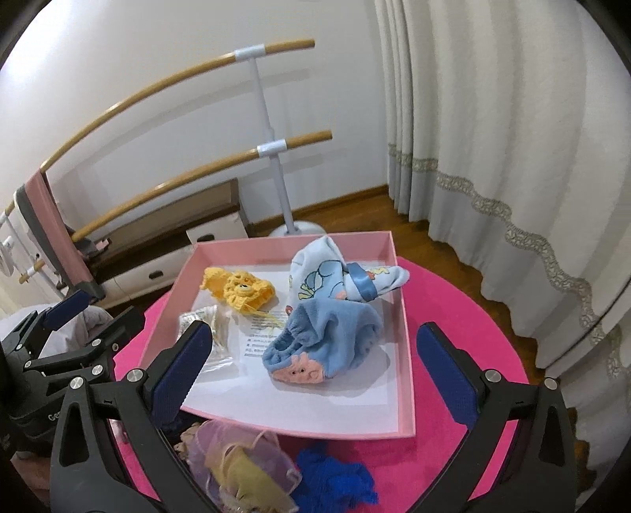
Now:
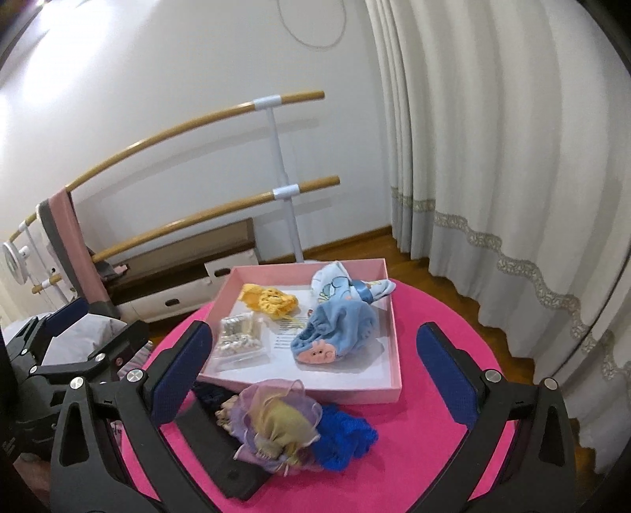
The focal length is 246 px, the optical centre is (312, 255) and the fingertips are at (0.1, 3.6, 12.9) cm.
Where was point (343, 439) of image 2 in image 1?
[331, 503]
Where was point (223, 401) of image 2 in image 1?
[182, 431]
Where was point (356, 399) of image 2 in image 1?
[353, 437]
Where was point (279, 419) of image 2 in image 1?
[244, 478]
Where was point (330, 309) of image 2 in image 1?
[315, 311]
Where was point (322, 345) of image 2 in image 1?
[305, 361]
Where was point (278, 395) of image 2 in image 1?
[242, 444]
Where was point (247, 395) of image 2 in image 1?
[203, 437]
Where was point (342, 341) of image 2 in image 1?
[332, 356]
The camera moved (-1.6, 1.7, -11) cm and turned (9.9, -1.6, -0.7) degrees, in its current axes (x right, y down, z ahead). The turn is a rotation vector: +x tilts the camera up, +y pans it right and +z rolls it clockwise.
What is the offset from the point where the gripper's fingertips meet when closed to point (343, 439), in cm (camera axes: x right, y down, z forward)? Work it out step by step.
Match in image 1: (331, 503)
Lens distortion: too large to triangulate
Estimated depth ~ 18.1 cm
Right of the camera ~ 2.9 cm
Down from the camera ~ 17.2 cm
From the fingertips = (right, down, depth) - fingertips = (2.9, 17.2, 18.1) - (0.1, 3.6, 12.9) = (2.8, 13.6, 5.2) cm
Would the fingertips close on that exact spot? no
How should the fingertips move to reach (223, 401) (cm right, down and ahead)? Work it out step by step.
Match in image 1: (182, 431)
Lens distortion: too large to triangulate
Estimated depth ~ 25.3 cm
Right of the camera ~ -11.2 cm
Down from the camera ~ 18.3 cm
From the fingertips = (right, down, depth) - fingertips = (-11.2, 18.3, 25.3) - (0.1, 3.6, 12.9) = (-11.3, 14.7, 12.4) cm
Would the fingertips close on that exact spot? no
